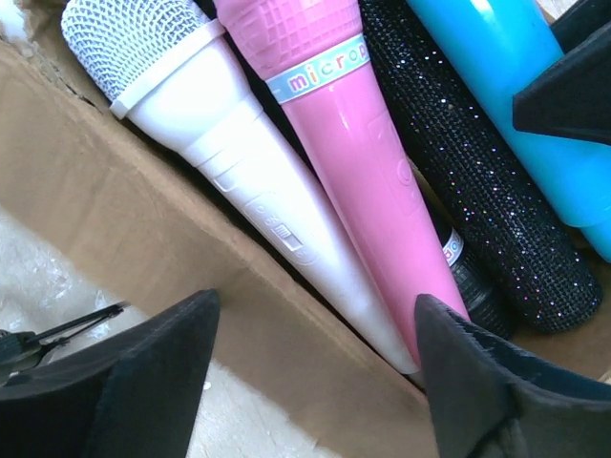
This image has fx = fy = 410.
Operator: What depth would a depth sensor at the camera report for the white microphone? Reply in plain English.
Robot: Looks like 12.9 cm.
Operator: Is the cardboard box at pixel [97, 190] sitting left or right of the fingertips? Reply in plain English.
Robot: Left, no doubt.
Operator: How far should the hand move laterally to line up with the white microphone? Reply in plain English.
Robot: 5.2 cm to the left, roughly.
Operator: Forward distance along the approach axis, fingertips to the cardboard box? Reply in plain English.
Robot: Around 1.9 cm forward.
